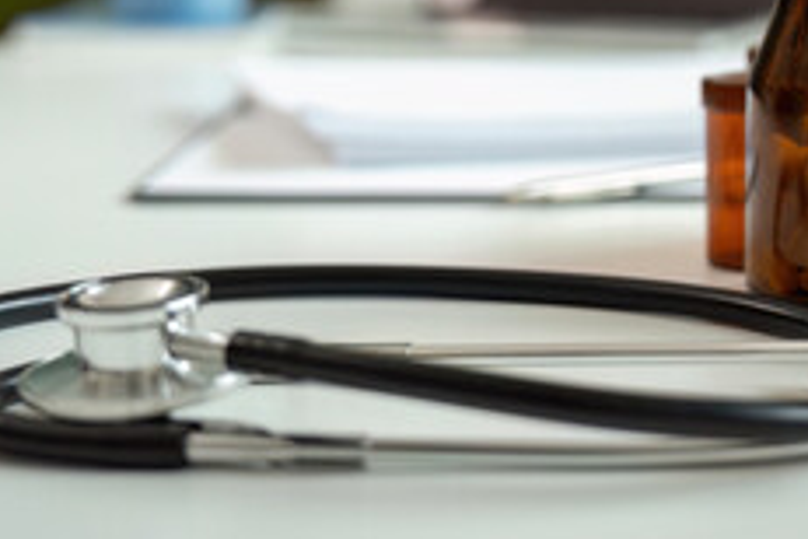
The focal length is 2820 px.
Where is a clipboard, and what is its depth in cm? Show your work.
Pixel: (306, 173)
Edge pixels: (159, 166), (697, 187)
Span in pixels = √((697 - 159)² + (187 - 166)²) = 538 px
Real span ≈ 20.5 cm
Depth = focal length × real span / span in pixels = 2820 × 20.5 / 538 = 107.5 cm
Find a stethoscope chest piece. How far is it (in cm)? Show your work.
Pixel: (124, 355)
Edge pixels: (19, 393), (190, 330)
Span in pixels = √((190 - 19)² + (393 - 330)²) = 182 px
Real span ≈ 4.4 cm
Depth = focal length × real span / span in pixels = 2820 × 4.4 / 182 = 68.2 cm
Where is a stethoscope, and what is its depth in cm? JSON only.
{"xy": [194, 362], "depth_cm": 68.6}
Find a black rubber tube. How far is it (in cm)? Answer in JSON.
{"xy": [383, 372], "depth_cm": 66.2}
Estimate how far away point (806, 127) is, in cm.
79.2
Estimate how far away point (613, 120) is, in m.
1.092
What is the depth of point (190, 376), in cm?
69.7
